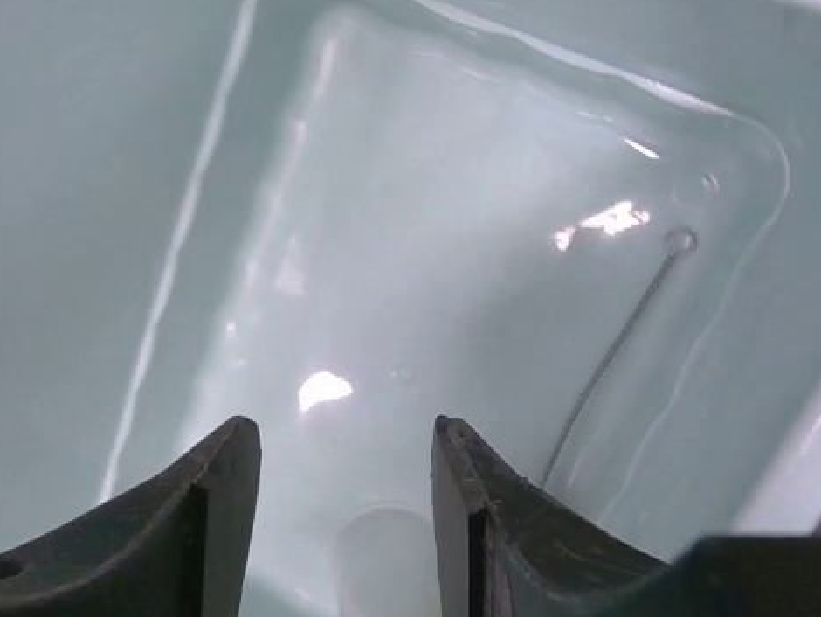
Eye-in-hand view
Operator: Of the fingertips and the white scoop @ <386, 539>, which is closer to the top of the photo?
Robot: The fingertips
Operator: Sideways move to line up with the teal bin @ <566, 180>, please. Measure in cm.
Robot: Right by 7.5 centimetres
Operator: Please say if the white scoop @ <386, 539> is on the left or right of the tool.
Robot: Right
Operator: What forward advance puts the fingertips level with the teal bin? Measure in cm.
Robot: 13.1 centimetres
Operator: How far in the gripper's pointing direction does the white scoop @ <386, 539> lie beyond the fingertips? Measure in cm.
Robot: 5.9 centimetres
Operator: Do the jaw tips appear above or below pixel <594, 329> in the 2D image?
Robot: Below
